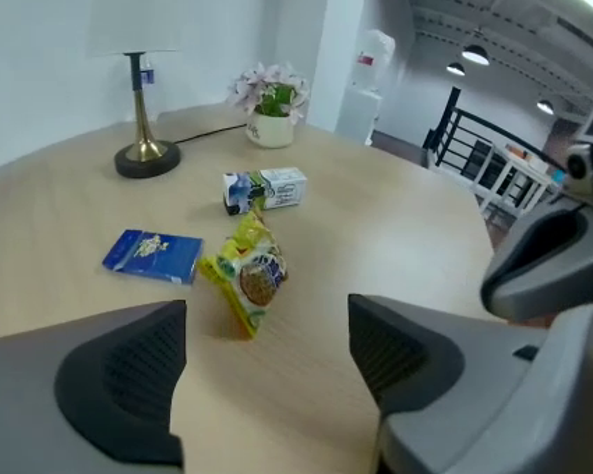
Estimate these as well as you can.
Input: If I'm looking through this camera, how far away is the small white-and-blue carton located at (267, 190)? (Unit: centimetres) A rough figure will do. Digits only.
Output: 28
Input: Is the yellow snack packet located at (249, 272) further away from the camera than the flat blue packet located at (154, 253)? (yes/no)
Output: No
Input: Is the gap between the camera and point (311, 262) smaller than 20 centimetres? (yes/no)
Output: No
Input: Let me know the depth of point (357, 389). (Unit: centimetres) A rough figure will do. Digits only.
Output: 16
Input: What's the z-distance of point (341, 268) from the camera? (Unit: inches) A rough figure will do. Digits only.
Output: 10
